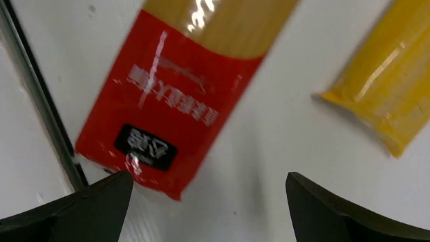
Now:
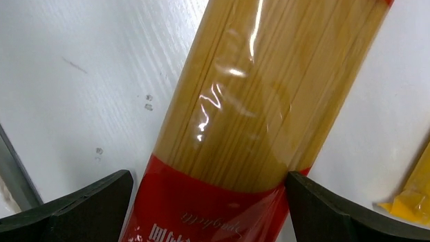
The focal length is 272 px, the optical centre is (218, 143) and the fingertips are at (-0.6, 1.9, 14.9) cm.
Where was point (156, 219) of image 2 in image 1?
[136, 60]
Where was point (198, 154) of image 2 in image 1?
[181, 12]
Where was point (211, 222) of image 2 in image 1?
[183, 71]
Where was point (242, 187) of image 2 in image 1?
[220, 49]
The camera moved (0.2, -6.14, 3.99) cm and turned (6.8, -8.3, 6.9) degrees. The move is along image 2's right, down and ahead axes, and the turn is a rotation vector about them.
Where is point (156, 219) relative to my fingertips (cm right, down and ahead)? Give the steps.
In image 1: (136, 60)
Lens distortion: small
With the camera's turn undone = (136, 60) rotated by (-6.8, 8.3, -6.9) degrees = (172, 104)
Shift in y = 104 - 219 = -115 px
Pixels from centre = 104 - 143 = -39 px
Depth = (focal length × move down - pixels from centre × move ahead) / shift = (272 × (-6.14) - (-39) × 3.99) / (-115) = (-1670.08 - (-155.61)) / (-115) = -1514.47 / (-115) = 13.2 cm
Right of the camera = (x - centre x) × depth / focal length = (156 - 218) × 13.2 / 272 = -3.0 cm
Down from the camera = (y - centre y) × depth / focal length = (219 - 143) × 13.2 / 272 = 3.7 cm
From the fingertips = (right, down, depth) - fingertips = (-3.0, 3.7, 13.2) - (-0.6, 1.9, 14.9) = (-2.4, 1.8, -1.7) cm
Between the fingers? maybe
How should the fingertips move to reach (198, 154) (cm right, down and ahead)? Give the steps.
In image 1: (181, 12)
Lens distortion: small
With the camera's turn undone = (181, 12) rotated by (-6.8, 8.3, -6.9) degrees = (209, 54)
Shift in y = 54 - 154 = -100 px
Pixels from centre = 54 - 143 = -89 px
Depth = (focal length × move down - pixels from centre × move ahead) / shift = (272 × (-6.14) - (-89) × 3.99) / (-100) = (-1670.08 - (-355.11)) / (-100) = -1314.97 / (-100) = 13.1 cm
Right of the camera = (x - centre x) × depth / focal length = (198 - 218) × 13.1 / 272 = -1.0 cm
Down from the camera = (y - centre y) × depth / focal length = (154 - 143) × 13.1 / 272 = 0.5 cm
From the fingertips = (right, down, depth) - fingertips = (-1.0, 0.5, 13.1) - (-0.6, 1.9, 14.9) = (-0.4, -1.4, -1.8) cm
Between the fingers? no
